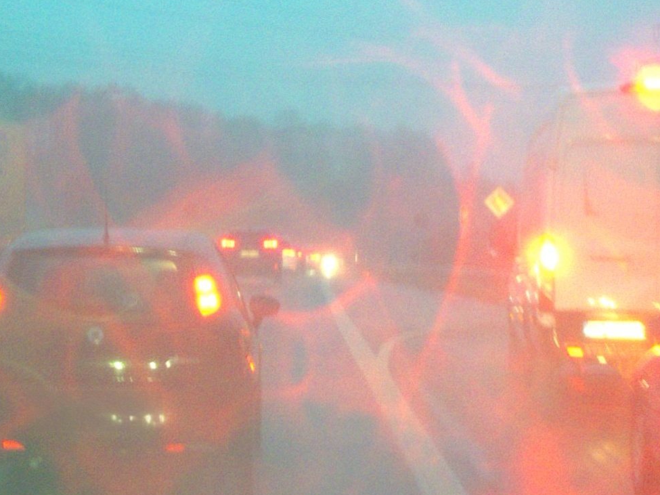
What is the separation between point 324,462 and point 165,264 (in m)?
1.26

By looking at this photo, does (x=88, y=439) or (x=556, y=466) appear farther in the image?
(x=556, y=466)

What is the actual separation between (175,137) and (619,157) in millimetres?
8582

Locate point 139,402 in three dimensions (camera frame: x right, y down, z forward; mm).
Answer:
(-911, 736, 11049)

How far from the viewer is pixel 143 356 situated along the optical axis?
11120mm

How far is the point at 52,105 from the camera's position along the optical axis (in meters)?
11.0

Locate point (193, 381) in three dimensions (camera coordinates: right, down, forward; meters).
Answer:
(-0.66, 0.64, 11.11)

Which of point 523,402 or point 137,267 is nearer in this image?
point 137,267

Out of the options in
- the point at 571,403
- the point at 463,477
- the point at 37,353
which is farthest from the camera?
the point at 571,403

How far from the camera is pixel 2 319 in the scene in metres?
11.1

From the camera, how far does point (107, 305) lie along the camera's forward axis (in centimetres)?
1115

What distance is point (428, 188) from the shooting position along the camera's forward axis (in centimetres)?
5976

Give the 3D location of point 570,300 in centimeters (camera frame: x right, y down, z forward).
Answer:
(198, 43, 1910)

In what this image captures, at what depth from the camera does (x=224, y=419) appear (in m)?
11.1

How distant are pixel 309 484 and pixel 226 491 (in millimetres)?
411

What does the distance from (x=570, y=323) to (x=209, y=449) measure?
8.27m

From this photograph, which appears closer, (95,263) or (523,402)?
(95,263)

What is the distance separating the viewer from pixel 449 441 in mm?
16063

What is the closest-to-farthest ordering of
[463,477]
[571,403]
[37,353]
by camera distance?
[37,353] < [463,477] < [571,403]

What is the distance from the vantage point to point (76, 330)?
36.4 ft

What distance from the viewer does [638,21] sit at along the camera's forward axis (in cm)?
1905

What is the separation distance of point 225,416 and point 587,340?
8.34 metres

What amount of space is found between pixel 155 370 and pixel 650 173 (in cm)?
869
